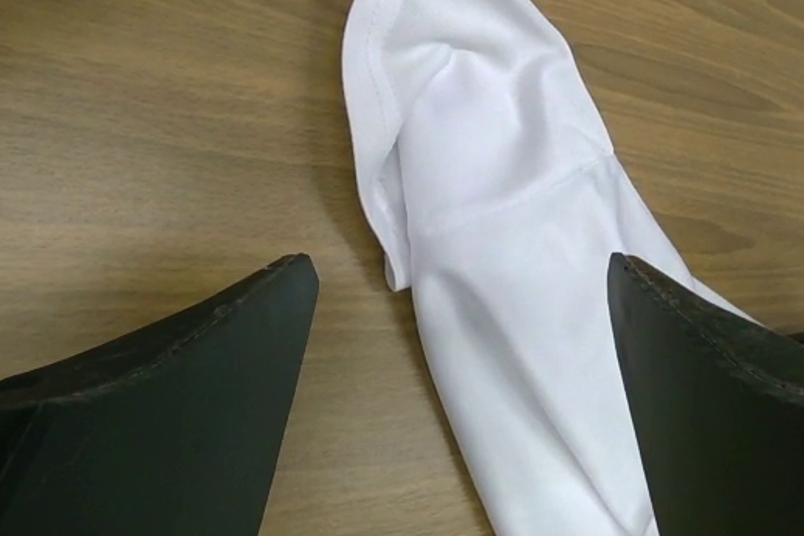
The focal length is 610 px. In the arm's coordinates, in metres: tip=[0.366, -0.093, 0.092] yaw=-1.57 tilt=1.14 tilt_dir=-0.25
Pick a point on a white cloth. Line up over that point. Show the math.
White cloth: pixel (499, 199)
Where the gripper would land: (363, 281)
Error right in the picture ≈ 0.043 m
Error up in the picture ≈ 0.030 m
Picture right, in the arm's axes = (cos(yaw), sin(yaw)) = (cos(-1.57), sin(-1.57)) = (0.001, -1.000)
Picture up, in the arm's axes = (-sin(yaw), cos(yaw)) = (1.000, 0.001)
Move = error right × picture right + error up × picture up = 0.043 × (0.001, -1.000) + 0.030 × (1.000, 0.001) = (0.030, -0.043) m
Goal = tip + move = (0.366, -0.093) + (0.030, -0.043) = (0.396, -0.136) m
Distance to move = √(0.030² + (-0.043)²) = 0.052 m
Lined up to begin with (within 0.02 m)? 0.052 ≥ 0.02, so no
